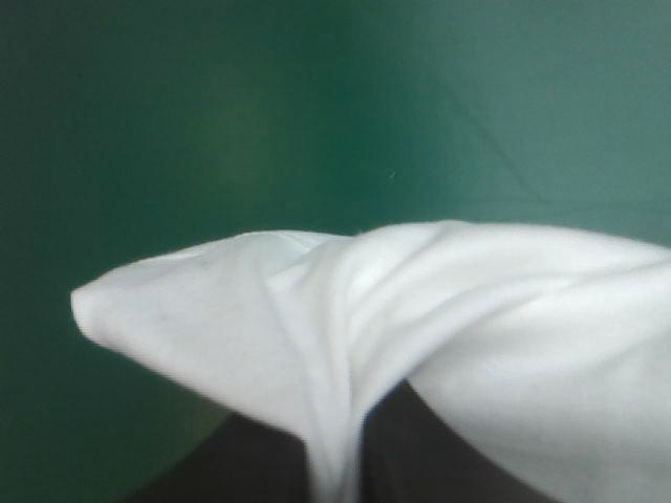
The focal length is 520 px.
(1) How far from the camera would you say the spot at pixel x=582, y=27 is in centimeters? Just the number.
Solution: 18.2
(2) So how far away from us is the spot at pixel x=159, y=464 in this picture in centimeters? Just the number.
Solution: 19.7
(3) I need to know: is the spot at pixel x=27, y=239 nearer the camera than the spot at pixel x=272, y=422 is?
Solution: no
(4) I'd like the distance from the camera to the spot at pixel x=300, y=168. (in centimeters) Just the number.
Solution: 20.4
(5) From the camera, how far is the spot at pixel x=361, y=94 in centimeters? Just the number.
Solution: 20.3
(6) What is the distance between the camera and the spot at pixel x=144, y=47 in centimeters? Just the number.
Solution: 24.0
